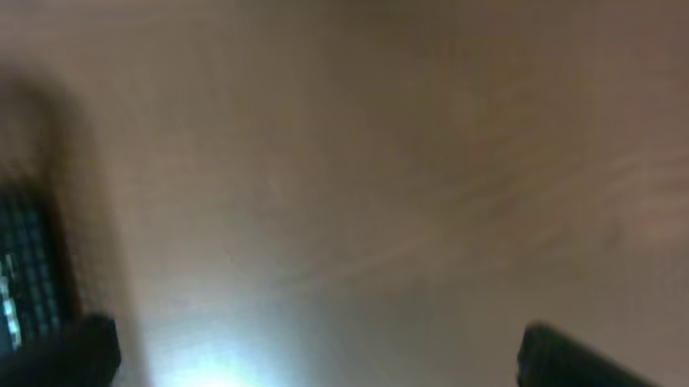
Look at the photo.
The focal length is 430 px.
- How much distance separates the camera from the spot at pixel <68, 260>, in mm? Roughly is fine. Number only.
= 295
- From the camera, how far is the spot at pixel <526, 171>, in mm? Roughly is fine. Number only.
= 327
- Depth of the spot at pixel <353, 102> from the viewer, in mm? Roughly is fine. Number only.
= 315
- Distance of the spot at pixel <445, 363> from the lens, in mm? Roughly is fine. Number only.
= 321
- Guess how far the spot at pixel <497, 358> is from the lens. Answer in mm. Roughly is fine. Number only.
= 324
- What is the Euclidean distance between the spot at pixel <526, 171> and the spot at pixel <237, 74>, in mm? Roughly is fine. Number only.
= 224
